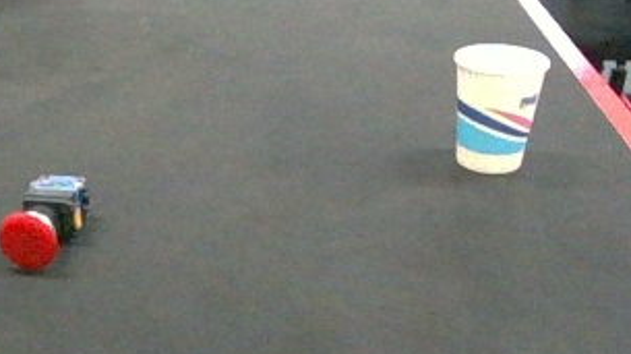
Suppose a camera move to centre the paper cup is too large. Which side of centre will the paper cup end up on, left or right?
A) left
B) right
A

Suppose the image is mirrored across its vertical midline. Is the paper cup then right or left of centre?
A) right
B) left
B

